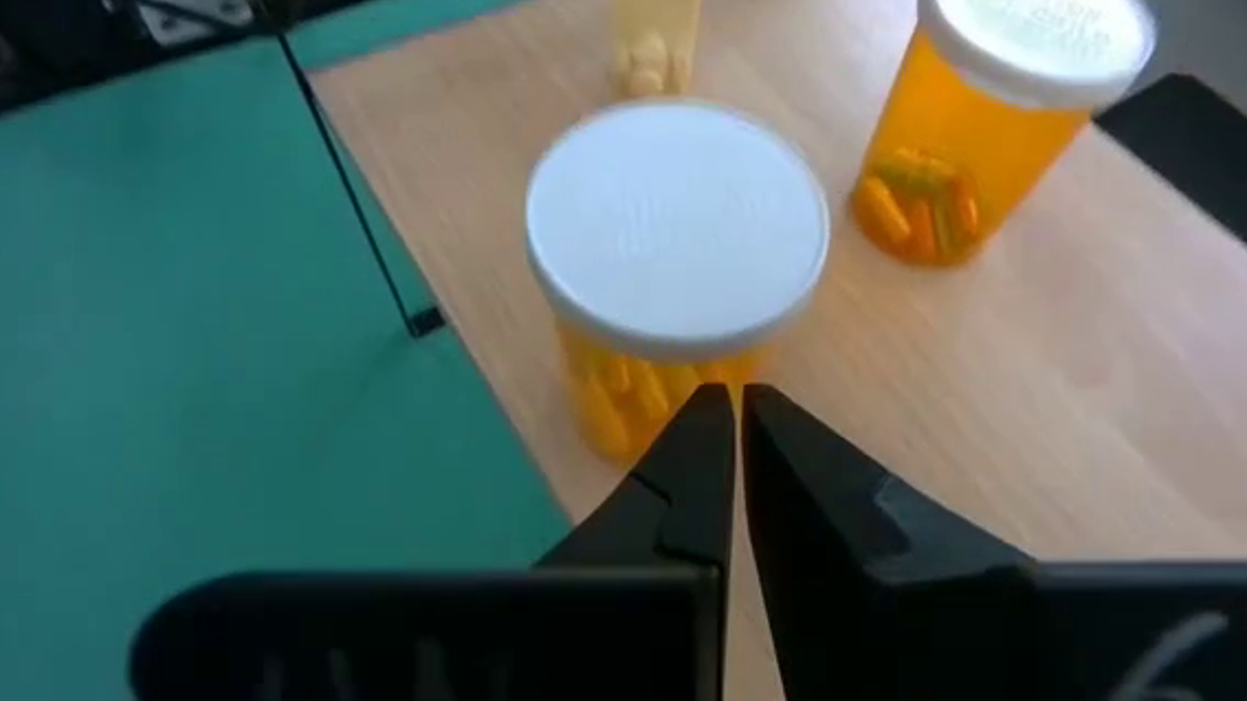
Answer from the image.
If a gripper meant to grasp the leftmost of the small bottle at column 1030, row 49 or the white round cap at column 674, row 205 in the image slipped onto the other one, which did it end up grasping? The small bottle.
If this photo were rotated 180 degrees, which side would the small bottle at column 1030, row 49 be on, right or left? Left.
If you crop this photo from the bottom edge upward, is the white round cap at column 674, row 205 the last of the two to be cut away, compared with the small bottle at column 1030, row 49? No.
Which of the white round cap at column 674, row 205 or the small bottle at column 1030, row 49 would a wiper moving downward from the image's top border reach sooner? The small bottle.
